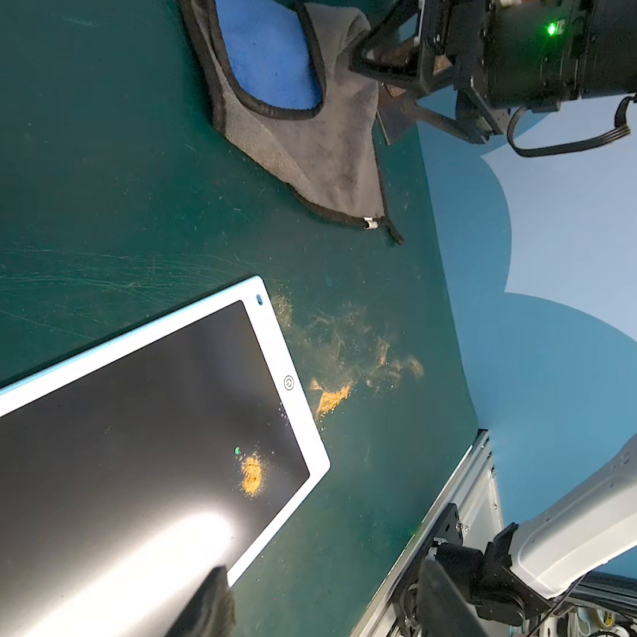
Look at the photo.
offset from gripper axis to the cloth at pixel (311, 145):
left 1.6 cm / up 7.7 cm
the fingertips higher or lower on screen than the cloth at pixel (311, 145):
lower
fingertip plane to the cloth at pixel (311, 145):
38.1 cm
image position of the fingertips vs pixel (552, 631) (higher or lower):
higher
